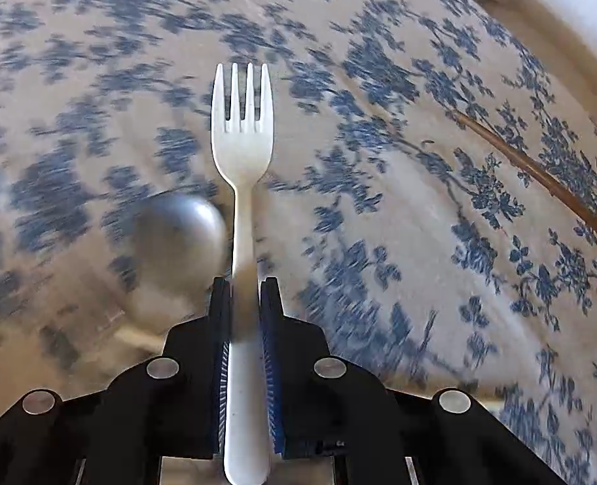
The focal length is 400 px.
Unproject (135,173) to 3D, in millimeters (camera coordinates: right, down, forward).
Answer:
(-88, -37, 203)

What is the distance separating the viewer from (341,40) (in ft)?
0.898

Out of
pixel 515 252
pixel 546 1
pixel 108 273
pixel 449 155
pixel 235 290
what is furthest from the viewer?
pixel 546 1

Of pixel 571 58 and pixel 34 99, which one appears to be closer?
pixel 34 99

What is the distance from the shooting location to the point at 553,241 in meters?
0.231

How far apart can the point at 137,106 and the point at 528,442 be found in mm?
303

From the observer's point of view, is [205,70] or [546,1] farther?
[546,1]

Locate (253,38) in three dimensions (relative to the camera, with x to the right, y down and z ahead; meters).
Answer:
(-0.030, -0.145, 0.260)

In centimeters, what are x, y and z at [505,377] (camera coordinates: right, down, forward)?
(11.3, 7.6, 19.0)

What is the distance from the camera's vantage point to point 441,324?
197 mm

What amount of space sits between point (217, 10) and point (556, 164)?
291 millimetres

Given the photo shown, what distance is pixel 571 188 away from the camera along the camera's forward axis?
25.4 cm

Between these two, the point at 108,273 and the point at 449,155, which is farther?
the point at 449,155

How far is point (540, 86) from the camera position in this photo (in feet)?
0.984

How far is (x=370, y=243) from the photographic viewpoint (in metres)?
0.209

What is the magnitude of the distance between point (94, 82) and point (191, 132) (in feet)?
0.271

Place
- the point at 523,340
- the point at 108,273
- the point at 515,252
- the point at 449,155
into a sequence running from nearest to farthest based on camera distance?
the point at 108,273 → the point at 523,340 → the point at 515,252 → the point at 449,155

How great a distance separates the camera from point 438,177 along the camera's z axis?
0.234m

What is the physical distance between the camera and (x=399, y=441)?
6.5cm

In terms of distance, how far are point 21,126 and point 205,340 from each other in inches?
8.18

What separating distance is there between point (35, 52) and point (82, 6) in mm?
63

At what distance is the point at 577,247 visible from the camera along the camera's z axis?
9.16 inches

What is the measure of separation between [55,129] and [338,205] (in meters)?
0.175
